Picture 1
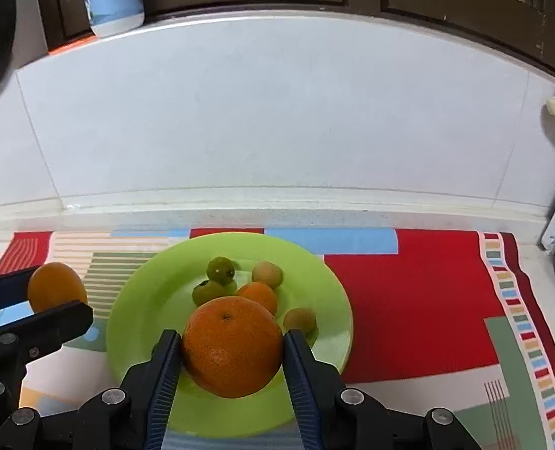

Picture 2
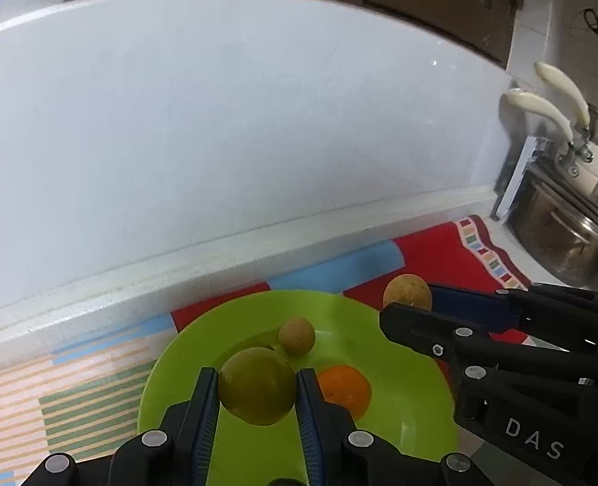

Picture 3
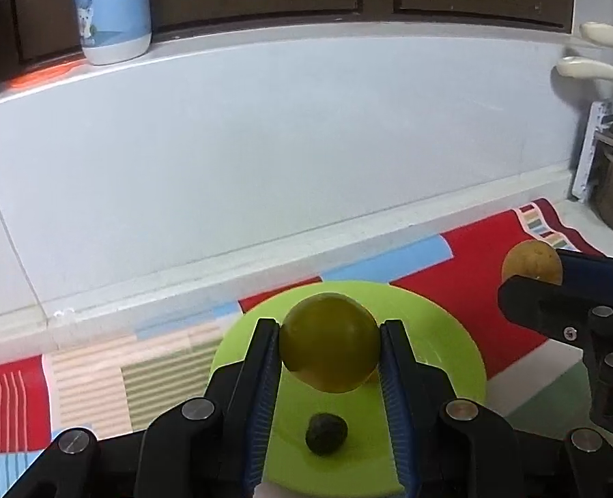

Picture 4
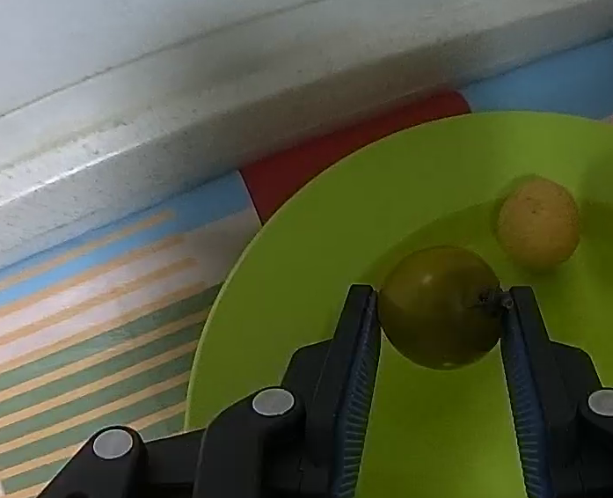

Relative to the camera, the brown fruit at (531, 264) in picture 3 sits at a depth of 14.6 centimetres.
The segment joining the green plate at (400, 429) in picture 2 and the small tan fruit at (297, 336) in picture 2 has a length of 10.2 centimetres.
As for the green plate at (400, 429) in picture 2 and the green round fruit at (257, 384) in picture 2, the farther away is the green plate.
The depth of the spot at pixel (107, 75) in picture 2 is 14.0 centimetres.
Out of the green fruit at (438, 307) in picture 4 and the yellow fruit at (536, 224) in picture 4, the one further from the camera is the yellow fruit.
